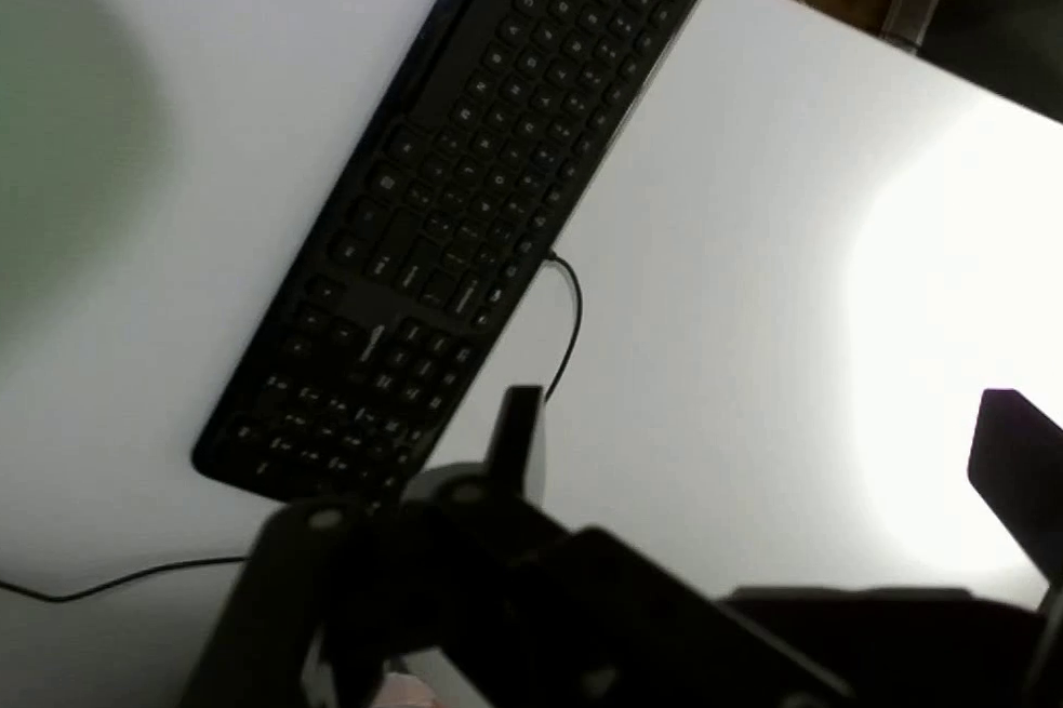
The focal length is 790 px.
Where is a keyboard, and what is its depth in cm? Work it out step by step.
Location: (557, 17)
Endpoints: (353, 153), (542, 263)
Size in the image = √((542 - 353)² + (263 - 153)²) = 219 px
Real size ≈ 13.5 cm
Depth = focal length · real size / size in the image = 790 · 13.5 / 219 = 48.7 cm
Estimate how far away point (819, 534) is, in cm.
78.8
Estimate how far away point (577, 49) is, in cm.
48.7
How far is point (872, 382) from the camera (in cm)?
73.7
